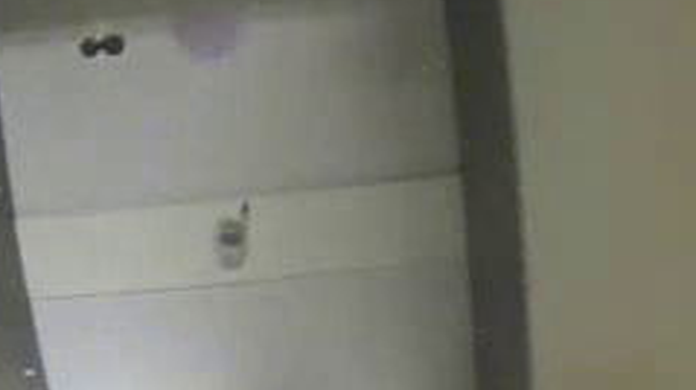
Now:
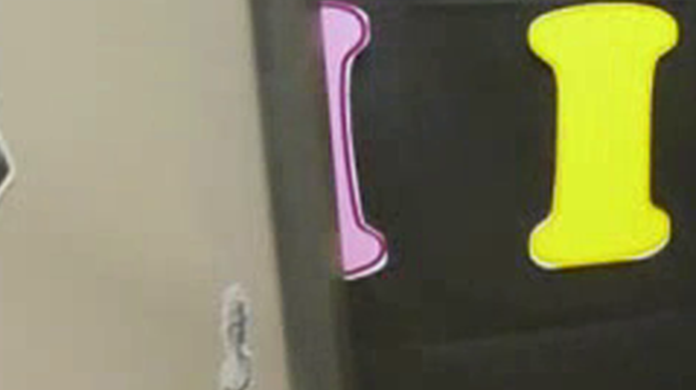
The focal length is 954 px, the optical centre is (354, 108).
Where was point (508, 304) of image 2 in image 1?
hidden
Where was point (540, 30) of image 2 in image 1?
hidden
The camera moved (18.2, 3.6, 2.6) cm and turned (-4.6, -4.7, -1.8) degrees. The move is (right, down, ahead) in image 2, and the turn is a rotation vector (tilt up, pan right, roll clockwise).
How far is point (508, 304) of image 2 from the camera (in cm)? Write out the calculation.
Match in image 1: hidden, so can't triangulate
Estimated depth ≈ 95.0 cm
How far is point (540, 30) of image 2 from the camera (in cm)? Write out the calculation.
Match in image 1: hidden, so can't triangulate
Estimated depth ≈ 90.9 cm
